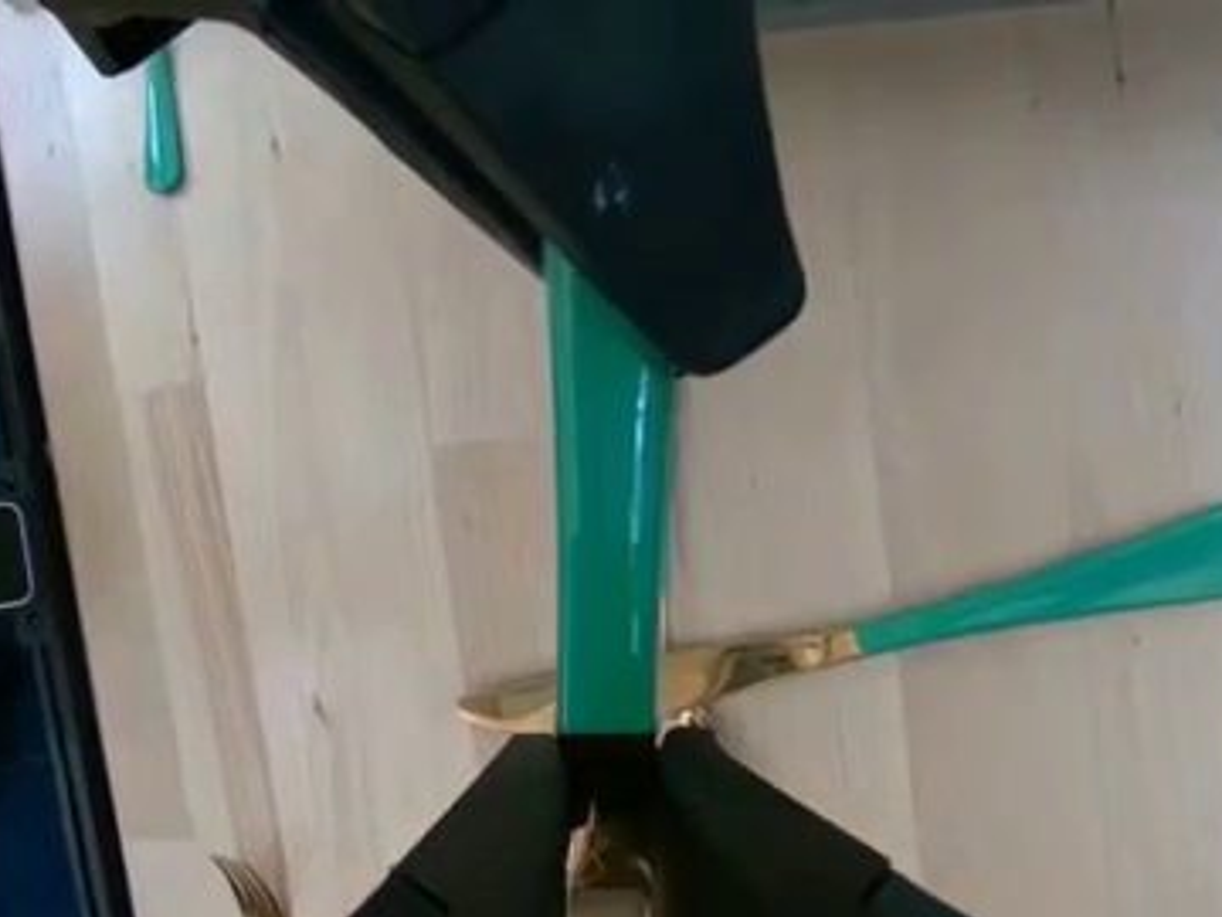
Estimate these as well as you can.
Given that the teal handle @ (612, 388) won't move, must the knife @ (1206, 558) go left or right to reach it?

left

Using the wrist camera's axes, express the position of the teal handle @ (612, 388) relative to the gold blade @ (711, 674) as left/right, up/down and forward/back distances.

left: 2.1 in; up: 1.5 in; back: 8.9 in

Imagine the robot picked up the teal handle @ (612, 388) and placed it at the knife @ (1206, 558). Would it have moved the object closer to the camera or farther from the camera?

farther

